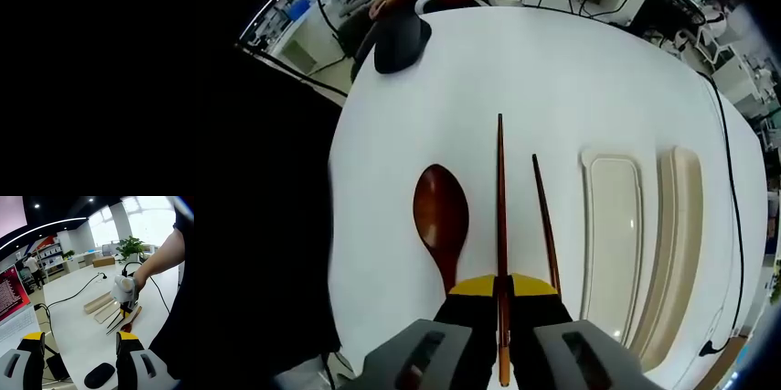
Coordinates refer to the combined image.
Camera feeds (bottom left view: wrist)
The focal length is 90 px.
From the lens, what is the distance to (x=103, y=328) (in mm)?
334

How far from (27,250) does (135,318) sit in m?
6.31

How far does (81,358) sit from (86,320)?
0.600ft

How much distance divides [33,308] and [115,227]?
369.5cm

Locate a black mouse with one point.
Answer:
[99,375]

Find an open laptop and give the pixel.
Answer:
(5,313)

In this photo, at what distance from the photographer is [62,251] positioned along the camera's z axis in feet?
15.41

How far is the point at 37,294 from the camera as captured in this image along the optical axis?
2.81 m

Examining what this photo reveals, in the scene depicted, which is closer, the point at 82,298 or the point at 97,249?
the point at 82,298

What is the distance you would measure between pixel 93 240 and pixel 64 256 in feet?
6.61

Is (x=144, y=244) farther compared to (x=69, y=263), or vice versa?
(x=69, y=263)

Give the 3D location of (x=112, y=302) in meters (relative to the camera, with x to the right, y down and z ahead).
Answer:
(0.088, 0.049, 0.462)

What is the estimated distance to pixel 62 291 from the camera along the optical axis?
2.232ft

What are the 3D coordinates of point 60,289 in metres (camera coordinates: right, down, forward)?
(-0.328, -0.032, 0.728)

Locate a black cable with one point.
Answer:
(74, 295)

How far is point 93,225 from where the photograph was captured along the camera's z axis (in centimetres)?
339.4

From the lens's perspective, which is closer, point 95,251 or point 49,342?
point 49,342

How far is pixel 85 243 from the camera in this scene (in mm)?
4694

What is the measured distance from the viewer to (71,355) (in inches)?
9.38

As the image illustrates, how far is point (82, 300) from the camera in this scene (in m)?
0.53
